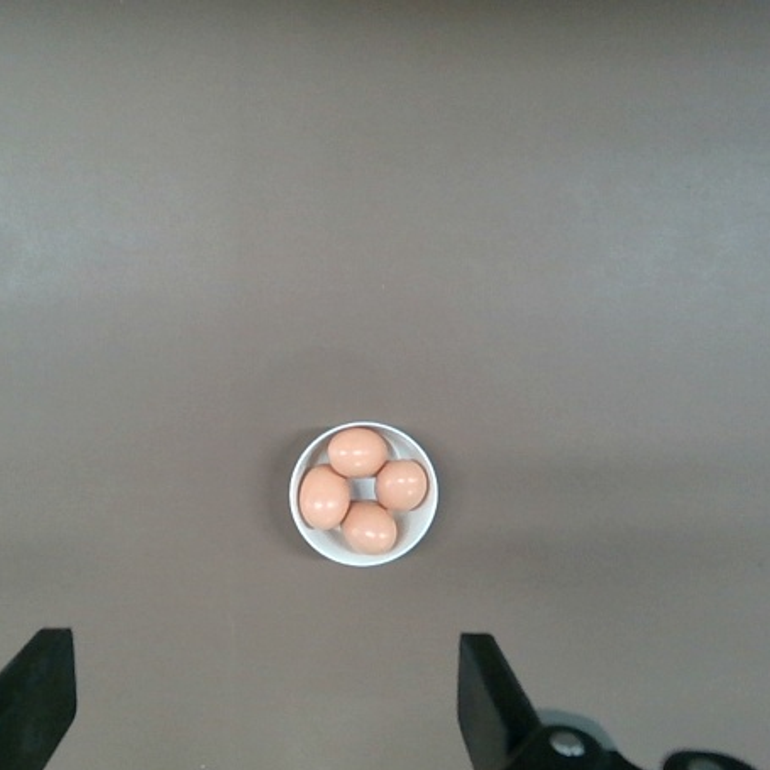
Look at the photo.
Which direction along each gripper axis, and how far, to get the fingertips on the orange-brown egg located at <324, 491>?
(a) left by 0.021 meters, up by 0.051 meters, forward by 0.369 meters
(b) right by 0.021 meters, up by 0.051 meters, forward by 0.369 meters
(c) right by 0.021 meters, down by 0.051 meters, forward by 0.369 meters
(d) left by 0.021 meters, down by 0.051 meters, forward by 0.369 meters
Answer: c
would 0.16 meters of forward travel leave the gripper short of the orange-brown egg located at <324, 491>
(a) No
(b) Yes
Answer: b
